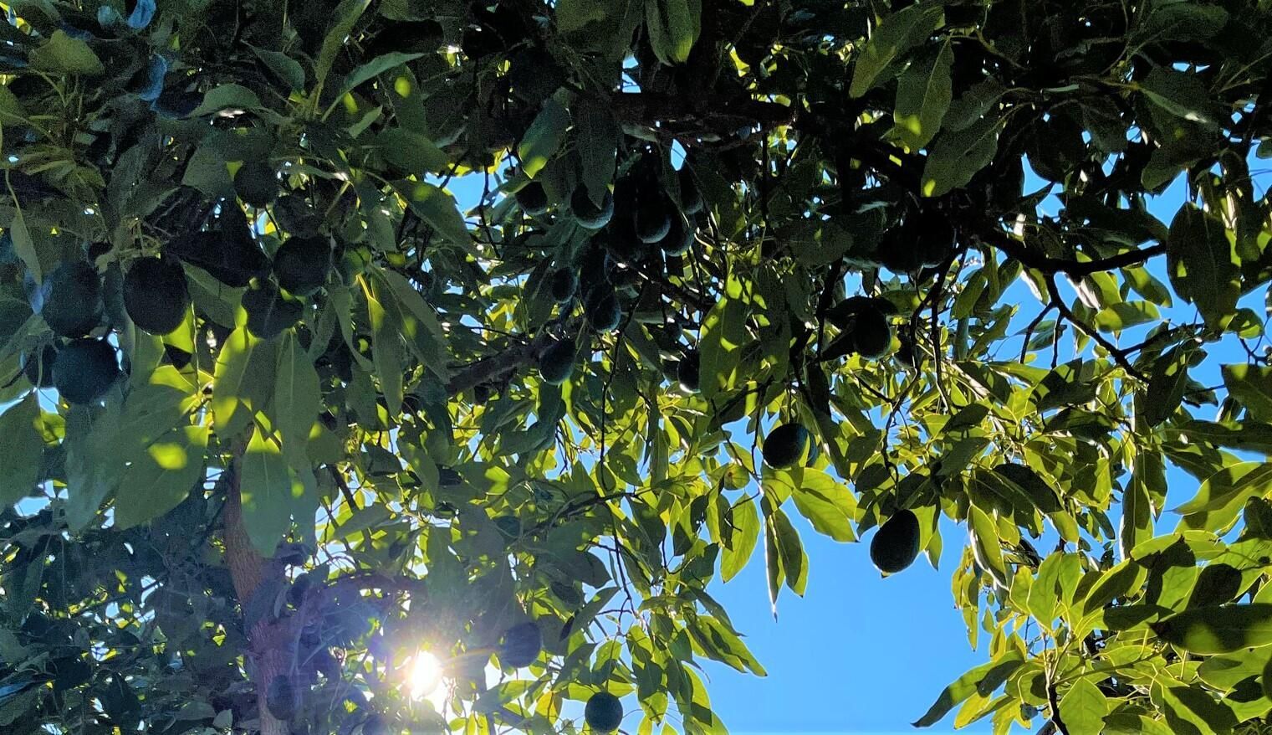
width across the cluster of avocados at (620, 254): 0.3 m.
the cluster of avocados at (620, 254) tip-to-tip length: 0.4 m.
nearer item, the avocado at (155, 295) vs the cluster of avocados at (620, 254): The avocado.
